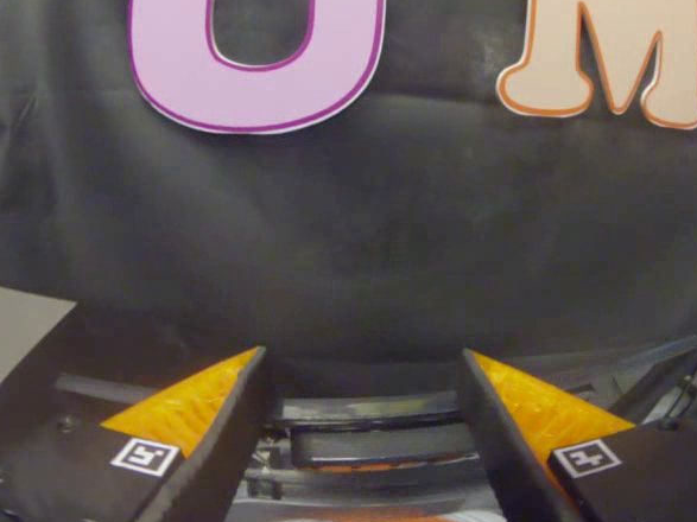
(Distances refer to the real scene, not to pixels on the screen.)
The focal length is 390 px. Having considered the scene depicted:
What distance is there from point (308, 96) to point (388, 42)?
0.310 ft

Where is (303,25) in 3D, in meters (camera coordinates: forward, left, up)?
(0.288, 0.046, 0.240)

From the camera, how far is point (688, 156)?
332 mm

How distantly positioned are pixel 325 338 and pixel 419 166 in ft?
0.909

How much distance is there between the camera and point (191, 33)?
0.991 ft

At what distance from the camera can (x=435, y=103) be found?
0.320m

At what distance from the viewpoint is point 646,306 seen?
450 mm

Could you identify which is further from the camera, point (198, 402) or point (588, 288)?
point (588, 288)

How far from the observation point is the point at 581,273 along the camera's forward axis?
41.7cm

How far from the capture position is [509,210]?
37.8 centimetres

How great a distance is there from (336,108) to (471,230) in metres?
0.200

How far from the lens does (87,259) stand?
0.467m

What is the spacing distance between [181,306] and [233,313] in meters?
0.079

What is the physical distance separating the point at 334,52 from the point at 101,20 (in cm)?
29.2

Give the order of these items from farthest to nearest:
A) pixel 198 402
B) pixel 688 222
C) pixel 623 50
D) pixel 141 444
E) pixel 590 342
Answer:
pixel 590 342 → pixel 688 222 → pixel 623 50 → pixel 198 402 → pixel 141 444

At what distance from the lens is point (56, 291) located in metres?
0.500

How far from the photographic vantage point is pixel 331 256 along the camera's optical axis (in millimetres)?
431

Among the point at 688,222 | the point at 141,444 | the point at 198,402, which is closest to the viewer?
the point at 141,444

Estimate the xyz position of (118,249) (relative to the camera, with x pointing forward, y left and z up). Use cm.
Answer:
(45.7, 30.8, 0.6)

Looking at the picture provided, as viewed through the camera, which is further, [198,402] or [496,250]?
[496,250]

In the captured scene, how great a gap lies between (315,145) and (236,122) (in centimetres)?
8.6

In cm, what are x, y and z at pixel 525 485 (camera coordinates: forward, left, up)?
(7.2, -4.0, -6.5)
